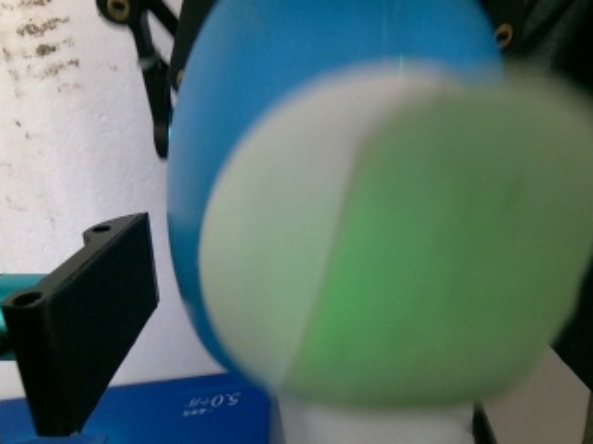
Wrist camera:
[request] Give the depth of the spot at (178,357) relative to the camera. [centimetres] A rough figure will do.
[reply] 27 centimetres
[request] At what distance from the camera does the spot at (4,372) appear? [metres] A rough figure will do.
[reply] 0.27 metres
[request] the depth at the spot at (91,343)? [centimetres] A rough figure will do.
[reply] 7 centimetres
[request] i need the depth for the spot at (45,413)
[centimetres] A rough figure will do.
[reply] 7 centimetres
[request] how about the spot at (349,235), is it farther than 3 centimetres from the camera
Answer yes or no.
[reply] yes
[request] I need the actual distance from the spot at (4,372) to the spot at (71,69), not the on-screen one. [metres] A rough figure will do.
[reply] 0.21 metres
